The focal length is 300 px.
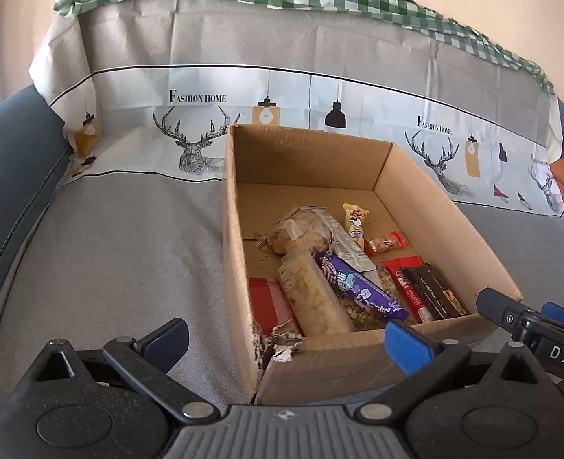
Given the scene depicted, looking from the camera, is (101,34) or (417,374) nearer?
(417,374)

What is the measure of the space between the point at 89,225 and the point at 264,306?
300mm

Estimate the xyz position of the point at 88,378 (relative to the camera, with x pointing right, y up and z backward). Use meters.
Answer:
(-0.053, -0.039, -0.062)

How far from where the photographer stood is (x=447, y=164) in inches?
29.48

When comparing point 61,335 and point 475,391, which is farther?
point 61,335

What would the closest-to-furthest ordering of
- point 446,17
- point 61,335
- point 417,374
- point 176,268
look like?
point 417,374, point 61,335, point 176,268, point 446,17

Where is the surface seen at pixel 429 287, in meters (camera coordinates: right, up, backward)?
(0.182, -0.069, -0.337)

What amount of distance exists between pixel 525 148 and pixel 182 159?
1.148m

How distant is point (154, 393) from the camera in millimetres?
62

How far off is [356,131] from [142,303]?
2.006 ft

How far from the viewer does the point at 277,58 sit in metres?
0.598

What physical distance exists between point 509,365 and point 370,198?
1.539 feet

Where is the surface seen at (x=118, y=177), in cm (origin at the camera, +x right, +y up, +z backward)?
(-29.2, 9.7, -47.9)

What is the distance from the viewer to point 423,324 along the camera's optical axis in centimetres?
20.1

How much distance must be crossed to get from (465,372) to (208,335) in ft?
0.914

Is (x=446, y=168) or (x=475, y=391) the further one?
(x=446, y=168)

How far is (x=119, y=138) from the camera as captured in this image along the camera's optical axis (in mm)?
563

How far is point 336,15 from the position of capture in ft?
1.874

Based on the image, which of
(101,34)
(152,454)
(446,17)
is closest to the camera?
(152,454)

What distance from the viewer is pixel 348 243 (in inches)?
14.65

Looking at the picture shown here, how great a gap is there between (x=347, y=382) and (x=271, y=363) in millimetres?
87

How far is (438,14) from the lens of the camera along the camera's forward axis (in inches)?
23.75

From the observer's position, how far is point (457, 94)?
71.1 cm
